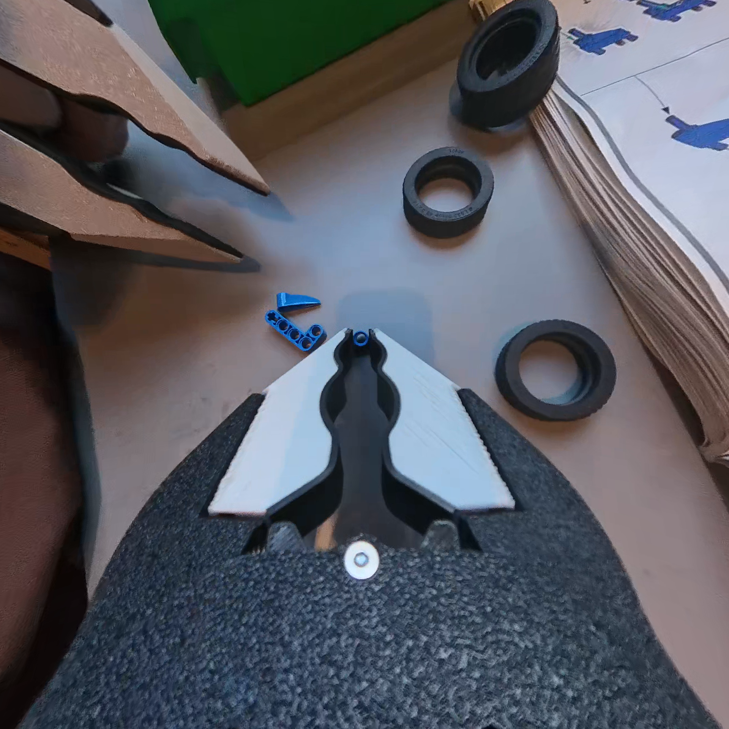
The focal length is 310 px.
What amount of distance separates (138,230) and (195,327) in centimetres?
5.7

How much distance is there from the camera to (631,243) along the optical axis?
12.4 cm

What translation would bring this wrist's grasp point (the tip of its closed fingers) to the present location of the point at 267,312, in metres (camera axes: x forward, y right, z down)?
(0.004, -0.049, -0.013)

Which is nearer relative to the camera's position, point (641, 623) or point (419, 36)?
point (641, 623)

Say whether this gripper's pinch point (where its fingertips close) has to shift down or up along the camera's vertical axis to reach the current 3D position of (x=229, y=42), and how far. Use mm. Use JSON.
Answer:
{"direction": "up", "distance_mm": 152}

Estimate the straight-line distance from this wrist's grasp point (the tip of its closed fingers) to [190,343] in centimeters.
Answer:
9.8

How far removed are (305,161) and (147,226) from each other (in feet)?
0.33

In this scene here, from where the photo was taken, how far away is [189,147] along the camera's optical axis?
0.12 m

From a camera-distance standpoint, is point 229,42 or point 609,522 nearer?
point 609,522

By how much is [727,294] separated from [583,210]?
0.220 feet

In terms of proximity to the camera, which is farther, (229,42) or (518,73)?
(229,42)

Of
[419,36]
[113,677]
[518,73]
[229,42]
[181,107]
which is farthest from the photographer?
[419,36]

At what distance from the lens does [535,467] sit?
0.238 ft

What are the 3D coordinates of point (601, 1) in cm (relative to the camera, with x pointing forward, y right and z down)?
(15.4, 11.9, -18.3)

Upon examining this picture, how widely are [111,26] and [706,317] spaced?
22.3 cm

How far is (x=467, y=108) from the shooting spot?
15.8 centimetres

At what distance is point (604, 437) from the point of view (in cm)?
13.0

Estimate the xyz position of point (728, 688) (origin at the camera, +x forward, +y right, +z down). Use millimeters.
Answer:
(108, 129, 115)

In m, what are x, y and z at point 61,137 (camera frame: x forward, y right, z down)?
(0.147, -0.145, -0.109)

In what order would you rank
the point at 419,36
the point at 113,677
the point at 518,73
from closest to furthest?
the point at 113,677 < the point at 518,73 < the point at 419,36

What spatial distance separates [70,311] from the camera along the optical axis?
7.35 inches

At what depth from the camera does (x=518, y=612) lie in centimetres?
4.6

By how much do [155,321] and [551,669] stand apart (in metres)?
0.21

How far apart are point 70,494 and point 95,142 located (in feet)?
0.59

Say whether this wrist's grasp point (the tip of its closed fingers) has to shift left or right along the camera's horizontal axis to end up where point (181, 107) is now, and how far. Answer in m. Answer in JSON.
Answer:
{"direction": "left", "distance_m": 0.068}

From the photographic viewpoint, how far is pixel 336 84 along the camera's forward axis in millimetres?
187

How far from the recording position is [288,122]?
0.615ft
